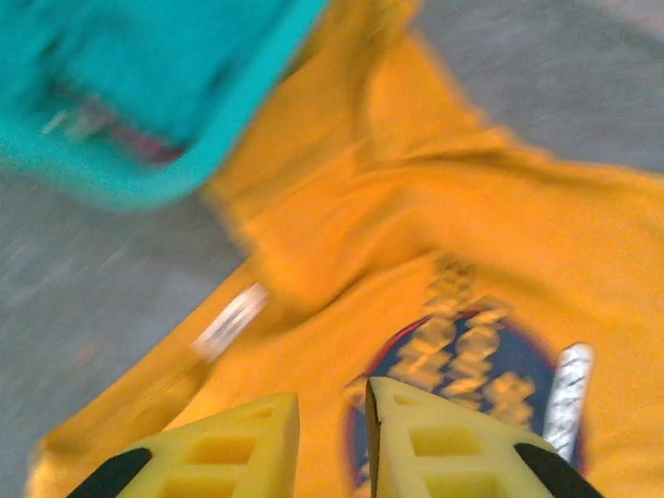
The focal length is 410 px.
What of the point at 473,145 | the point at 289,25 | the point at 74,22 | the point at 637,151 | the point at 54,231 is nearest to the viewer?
the point at 289,25

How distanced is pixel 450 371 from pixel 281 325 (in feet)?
0.38

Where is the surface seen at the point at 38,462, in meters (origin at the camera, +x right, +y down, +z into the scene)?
(-0.160, 0.118, 0.225)

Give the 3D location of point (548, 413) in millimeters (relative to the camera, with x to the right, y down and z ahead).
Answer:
(146, 108, 267)

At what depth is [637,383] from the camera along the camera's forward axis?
0.28 m

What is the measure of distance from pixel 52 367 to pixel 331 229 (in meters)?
0.19

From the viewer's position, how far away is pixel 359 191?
0.927 ft

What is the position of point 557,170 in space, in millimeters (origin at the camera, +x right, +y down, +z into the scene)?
(177, -61, 311)

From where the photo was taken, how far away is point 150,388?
0.24m

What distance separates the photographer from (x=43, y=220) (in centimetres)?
25.5

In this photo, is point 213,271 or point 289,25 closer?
point 289,25

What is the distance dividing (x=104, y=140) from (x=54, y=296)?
0.10m

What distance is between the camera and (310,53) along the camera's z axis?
0.992 feet

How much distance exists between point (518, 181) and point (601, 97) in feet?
0.38

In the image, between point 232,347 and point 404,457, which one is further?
point 232,347

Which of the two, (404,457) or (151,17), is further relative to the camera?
(151,17)

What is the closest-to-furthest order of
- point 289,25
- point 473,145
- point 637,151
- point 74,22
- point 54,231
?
point 289,25, point 74,22, point 54,231, point 473,145, point 637,151

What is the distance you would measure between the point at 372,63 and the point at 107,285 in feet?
0.79

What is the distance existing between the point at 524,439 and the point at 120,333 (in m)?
0.24

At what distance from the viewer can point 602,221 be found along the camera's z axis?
306 millimetres

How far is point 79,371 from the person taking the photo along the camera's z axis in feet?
0.78

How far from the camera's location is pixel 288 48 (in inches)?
7.29

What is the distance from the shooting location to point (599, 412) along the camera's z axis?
0.27 meters
